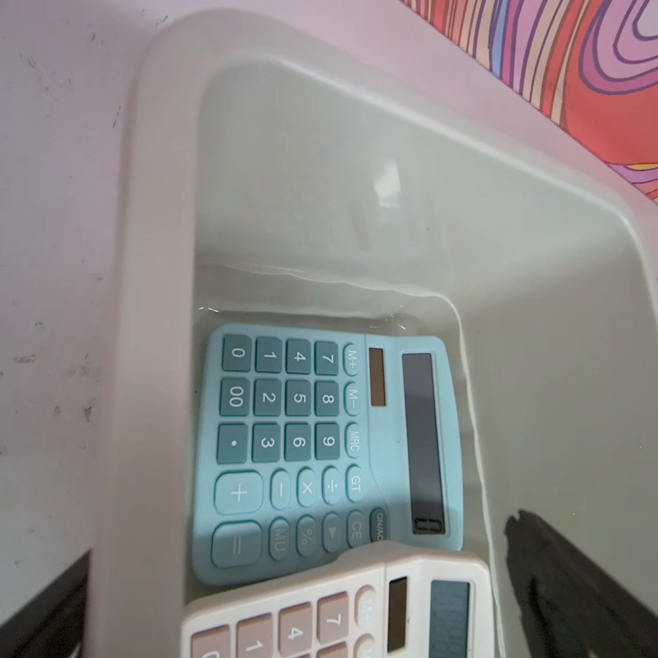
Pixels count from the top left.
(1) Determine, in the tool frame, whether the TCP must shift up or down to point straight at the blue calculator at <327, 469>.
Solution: Shift down.
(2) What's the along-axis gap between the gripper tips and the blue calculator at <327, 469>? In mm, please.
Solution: About 72 millimetres along the axis.
